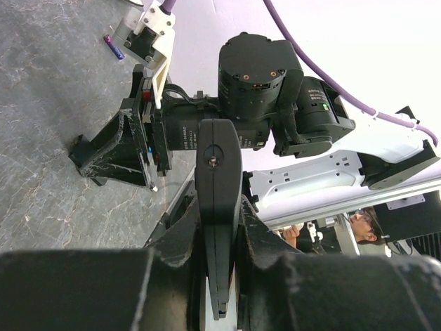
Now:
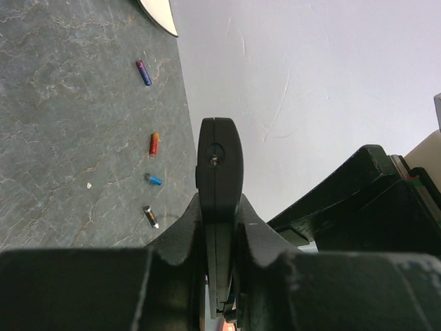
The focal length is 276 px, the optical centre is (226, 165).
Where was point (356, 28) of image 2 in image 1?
out of view
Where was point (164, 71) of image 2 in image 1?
hidden
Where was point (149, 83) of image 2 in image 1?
[121, 57]
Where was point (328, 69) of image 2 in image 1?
[301, 11]
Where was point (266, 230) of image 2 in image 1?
on the gripper
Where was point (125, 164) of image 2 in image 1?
hidden
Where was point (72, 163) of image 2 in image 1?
[58, 137]
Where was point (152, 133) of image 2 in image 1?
hidden
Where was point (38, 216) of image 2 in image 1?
[36, 185]
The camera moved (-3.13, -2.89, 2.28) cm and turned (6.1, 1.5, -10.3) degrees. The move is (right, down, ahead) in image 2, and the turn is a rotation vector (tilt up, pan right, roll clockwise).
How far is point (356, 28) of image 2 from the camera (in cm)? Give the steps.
In image 1: out of view, so can't triangulate
Estimated depth ≈ 67.9 cm
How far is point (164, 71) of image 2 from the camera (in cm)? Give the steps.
In image 1: hidden, so can't triangulate
Estimated depth ≈ 57.3 cm
